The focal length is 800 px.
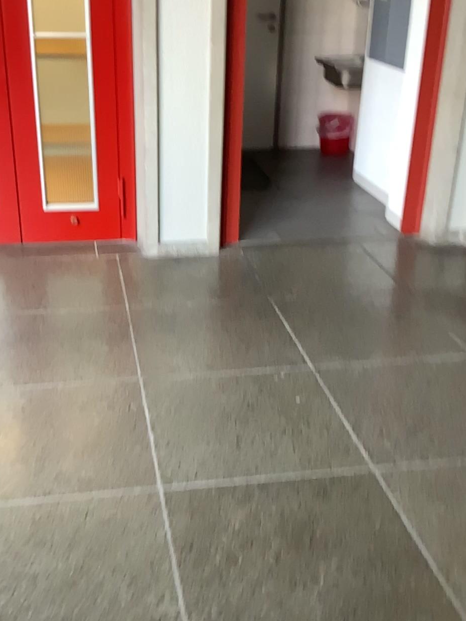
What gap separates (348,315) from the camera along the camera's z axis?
11.9ft

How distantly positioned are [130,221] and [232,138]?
713 millimetres

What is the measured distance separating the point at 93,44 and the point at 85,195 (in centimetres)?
101

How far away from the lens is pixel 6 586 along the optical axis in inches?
79.4

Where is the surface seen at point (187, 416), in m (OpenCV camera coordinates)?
(-0.16, 0.37, 2.79)

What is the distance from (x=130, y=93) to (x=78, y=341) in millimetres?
1523

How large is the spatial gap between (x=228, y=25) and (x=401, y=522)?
2.68m

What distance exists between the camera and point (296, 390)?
2992mm

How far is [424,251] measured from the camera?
445 centimetres

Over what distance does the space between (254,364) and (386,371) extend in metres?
0.51

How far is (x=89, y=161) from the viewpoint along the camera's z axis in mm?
4455

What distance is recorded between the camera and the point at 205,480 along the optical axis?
8.05 feet

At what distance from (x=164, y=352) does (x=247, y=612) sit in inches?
55.9

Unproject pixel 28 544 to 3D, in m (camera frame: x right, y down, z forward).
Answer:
(-0.55, 0.64, 2.16)

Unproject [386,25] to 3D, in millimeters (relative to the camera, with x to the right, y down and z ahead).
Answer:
(906, -1683, 4800)

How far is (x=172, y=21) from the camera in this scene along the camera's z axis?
3.86m

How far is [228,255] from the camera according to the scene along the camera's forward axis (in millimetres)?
4322

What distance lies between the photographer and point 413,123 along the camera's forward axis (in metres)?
4.48
